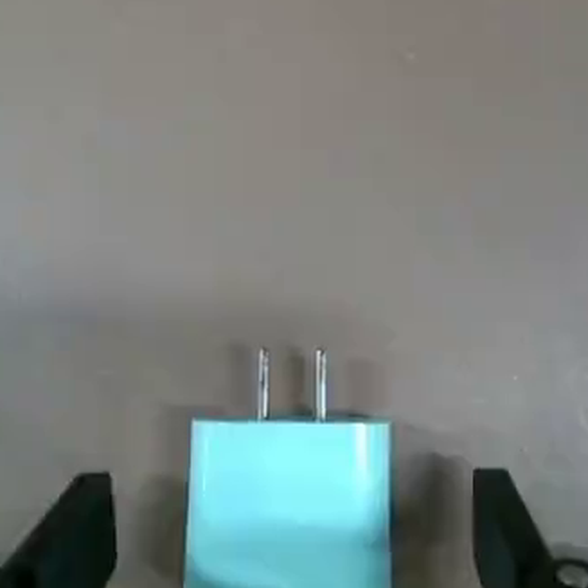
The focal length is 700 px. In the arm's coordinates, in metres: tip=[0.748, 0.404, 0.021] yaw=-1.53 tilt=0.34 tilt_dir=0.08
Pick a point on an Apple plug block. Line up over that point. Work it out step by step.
Apple plug block: at (290, 540)
Going straight down, the gripper lands at: (298, 482)
Offset right in the picture ≈ 0.000 m
Offset up in the picture ≈ -0.010 m
Picture right, in the arm's axes = (cos(yaw), sin(yaw)) = (cos(-1.53), sin(-1.53)) = (0.041, -0.999)
Picture up, in the arm's axes = (-sin(yaw), cos(yaw)) = (0.999, 0.041)
Move = offset right * picture right + offset up * picture up = 0.000 * (0.041, -0.999) + (-0.010) * (0.999, 0.041) = (-0.010, 0.000) m
Target = tip + move = (0.748, 0.404) + (-0.010, 0.000) = (0.738, 0.404) m
Distance to move = sqrt((-0.010)^2 + 0.000^2) = 0.010 m
Lined up before the move (within 0.02 m)? 0.010 < 0.02, so yes
